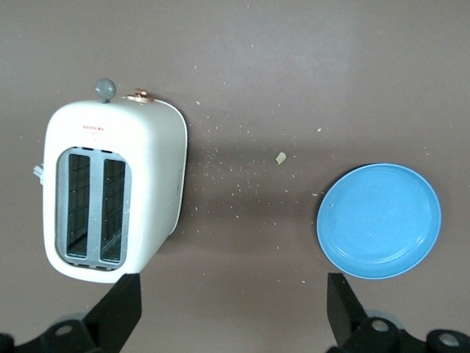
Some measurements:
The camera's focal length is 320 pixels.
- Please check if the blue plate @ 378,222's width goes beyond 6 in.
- Yes
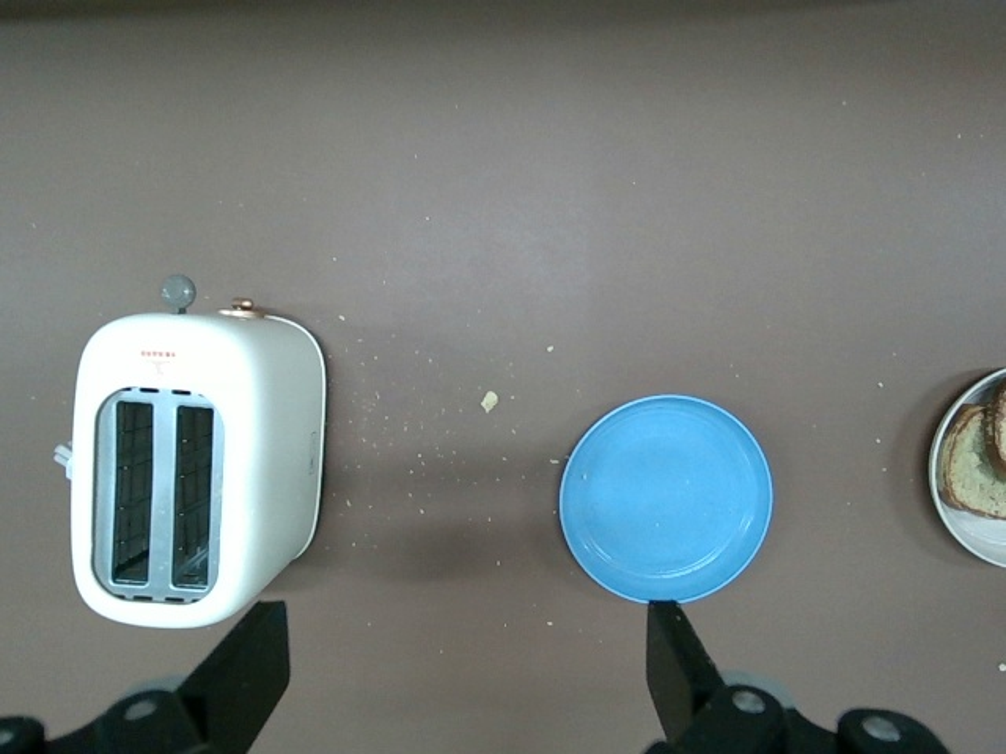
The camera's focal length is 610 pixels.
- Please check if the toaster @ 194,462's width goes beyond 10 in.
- No
